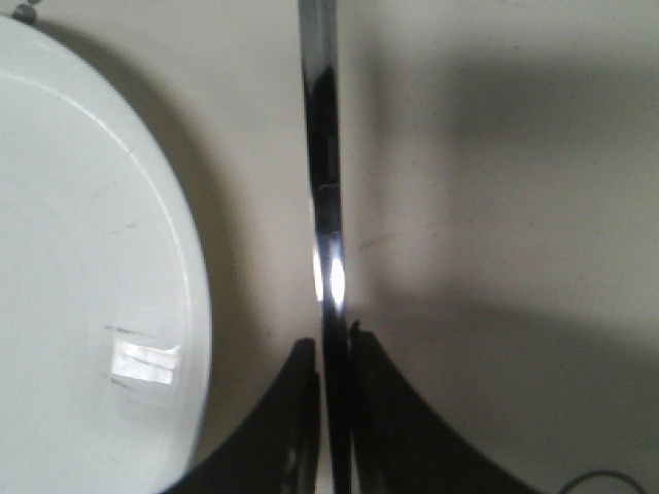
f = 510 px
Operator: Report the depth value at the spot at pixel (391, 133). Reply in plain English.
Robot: Depth: 139 mm.
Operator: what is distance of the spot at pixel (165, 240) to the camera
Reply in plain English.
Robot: The camera is 134 mm from the spot at pixel (165, 240).
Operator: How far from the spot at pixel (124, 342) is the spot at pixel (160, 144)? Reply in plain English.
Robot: Roughly 57 mm.
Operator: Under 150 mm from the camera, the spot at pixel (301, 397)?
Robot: Yep
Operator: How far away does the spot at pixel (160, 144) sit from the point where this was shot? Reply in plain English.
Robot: The spot at pixel (160, 144) sits about 144 mm away.
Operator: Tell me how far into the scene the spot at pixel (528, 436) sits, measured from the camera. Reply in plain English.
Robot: 130 mm.
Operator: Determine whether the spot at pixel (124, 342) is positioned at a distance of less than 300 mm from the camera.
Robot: Yep
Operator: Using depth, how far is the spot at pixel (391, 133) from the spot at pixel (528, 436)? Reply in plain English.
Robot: Best guess: 87 mm.
